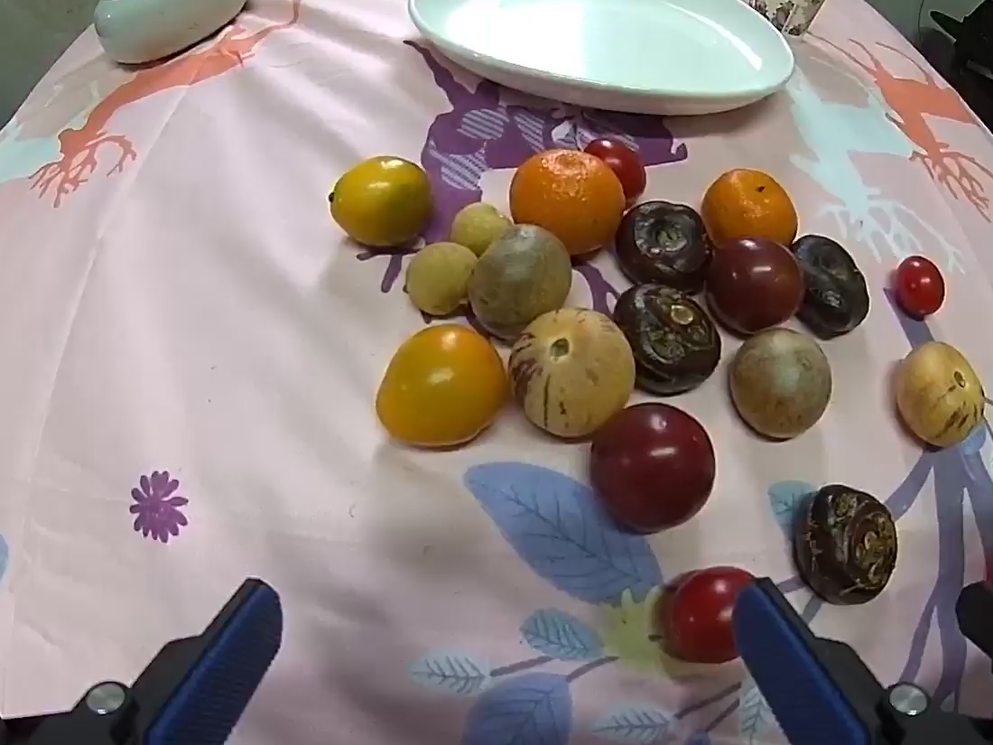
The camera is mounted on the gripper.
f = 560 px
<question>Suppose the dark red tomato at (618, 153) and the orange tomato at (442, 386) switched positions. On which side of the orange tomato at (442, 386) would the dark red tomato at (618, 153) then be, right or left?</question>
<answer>left</answer>
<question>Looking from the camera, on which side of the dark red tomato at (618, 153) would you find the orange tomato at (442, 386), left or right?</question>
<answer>left</answer>
